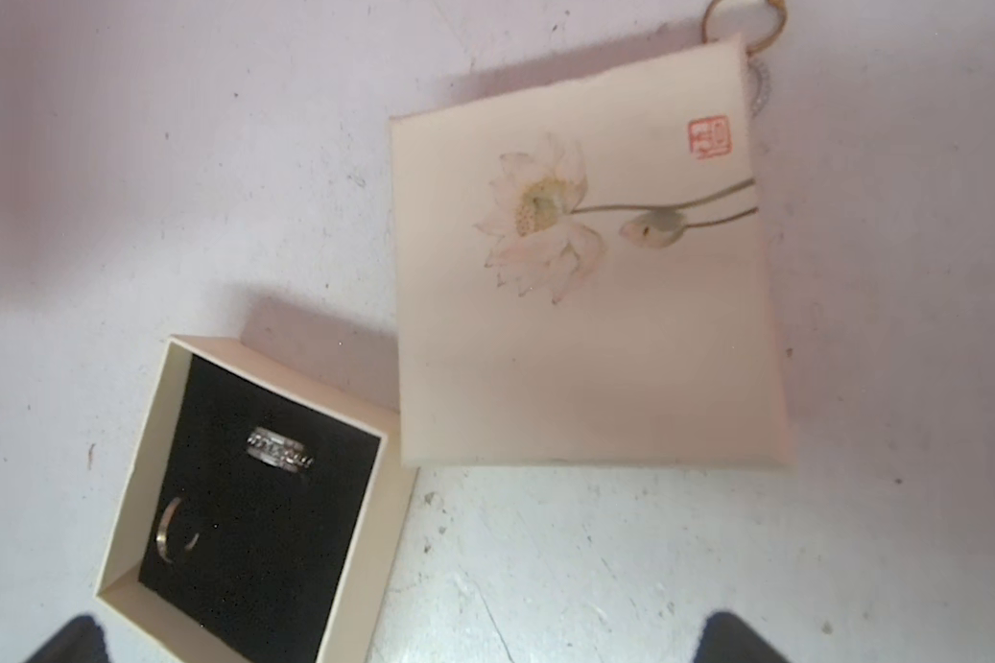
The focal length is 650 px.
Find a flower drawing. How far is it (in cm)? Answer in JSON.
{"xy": [548, 251], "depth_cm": 16.1}
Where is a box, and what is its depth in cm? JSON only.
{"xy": [267, 624], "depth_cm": 20.6}
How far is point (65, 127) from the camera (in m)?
0.296
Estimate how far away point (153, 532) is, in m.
0.226
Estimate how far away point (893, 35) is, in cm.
16.7
